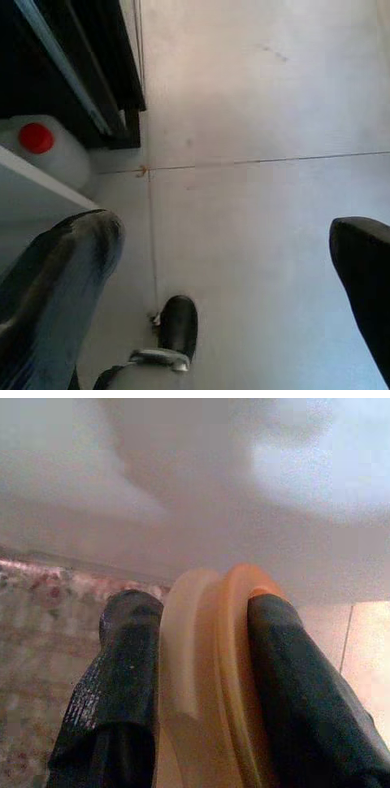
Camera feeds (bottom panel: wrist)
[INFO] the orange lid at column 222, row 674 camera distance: 0.066 m
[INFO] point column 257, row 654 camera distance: 0.067 m
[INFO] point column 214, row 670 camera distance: 0.069 m
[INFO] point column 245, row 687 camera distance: 0.065 m
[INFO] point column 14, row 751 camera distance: 0.619 m
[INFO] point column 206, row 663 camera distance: 0.070 m
